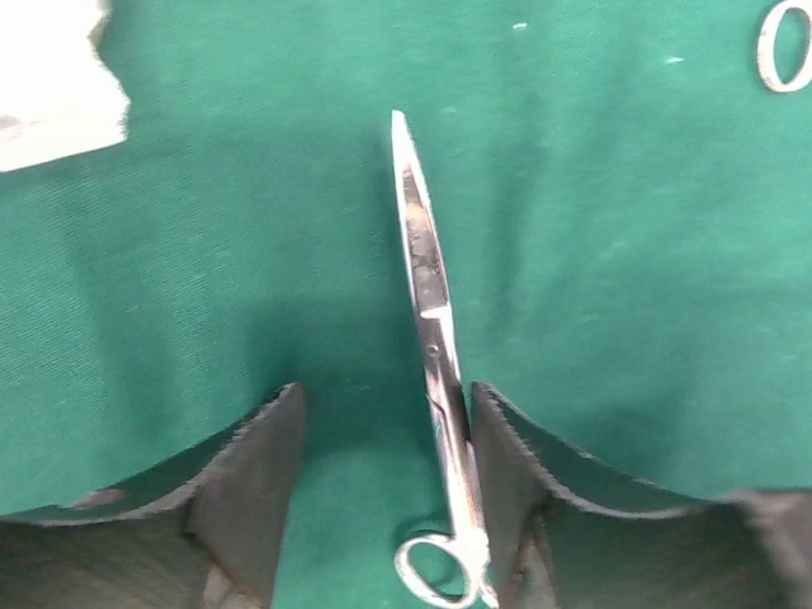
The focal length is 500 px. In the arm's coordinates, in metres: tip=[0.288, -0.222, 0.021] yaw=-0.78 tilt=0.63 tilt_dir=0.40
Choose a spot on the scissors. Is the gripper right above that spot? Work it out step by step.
Scissors: pixel (466, 544)
Where the gripper would land: (380, 378)
Error right in the picture ~ 0.028 m
Error up in the picture ~ -0.064 m
Picture right, in the arm's axes = (cos(yaw), sin(yaw)) = (cos(-0.78), sin(-0.78)) = (0.711, -0.703)
Picture up, in the arm's axes = (-sin(yaw), cos(yaw)) = (0.703, 0.711)
Move = error right * picture right + error up * picture up = 0.028 * (0.711, -0.703) + (-0.064) * (0.703, 0.711) = (-0.025, -0.065) m
New position = tip + move = (0.288, -0.222) + (-0.025, -0.065) = (0.263, -0.287) m
Length of the move = sqrt((-0.025)**2 + (-0.065)**2) = 0.070 m
Lined up (within 0.02 m)? 0.070 >= 0.02, so no
